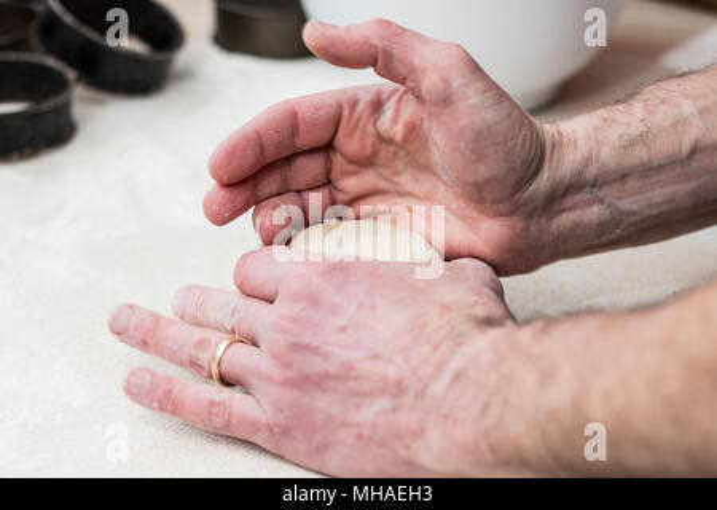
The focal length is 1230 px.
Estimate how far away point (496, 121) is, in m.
0.59
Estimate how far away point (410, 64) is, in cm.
57.5
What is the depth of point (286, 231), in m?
0.64
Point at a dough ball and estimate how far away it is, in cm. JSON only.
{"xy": [367, 241], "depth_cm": 61.7}
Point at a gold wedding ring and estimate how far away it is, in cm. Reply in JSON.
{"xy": [219, 357], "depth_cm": 56.4}
